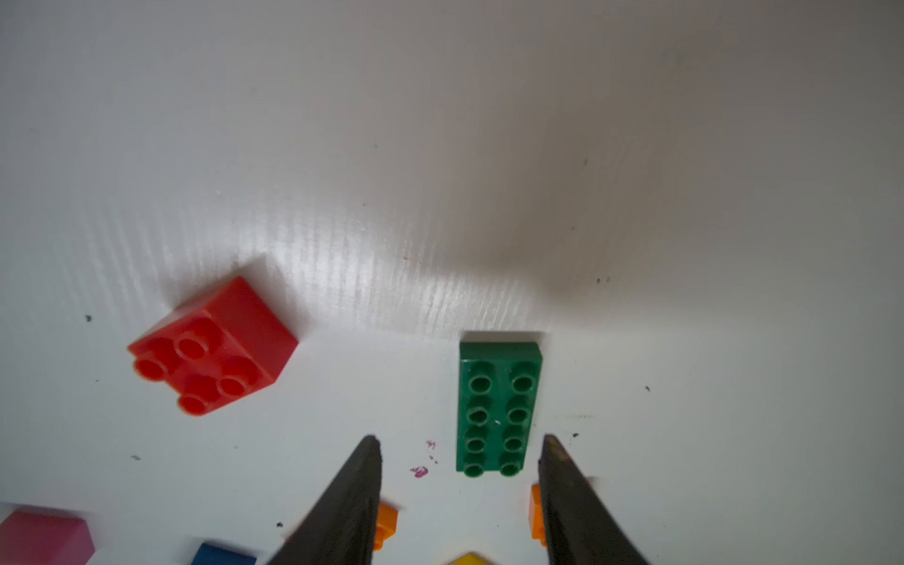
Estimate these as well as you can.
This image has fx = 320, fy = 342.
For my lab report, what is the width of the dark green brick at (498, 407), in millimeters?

approximately 31 mm

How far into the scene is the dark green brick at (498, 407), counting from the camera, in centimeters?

approximately 12.9 cm

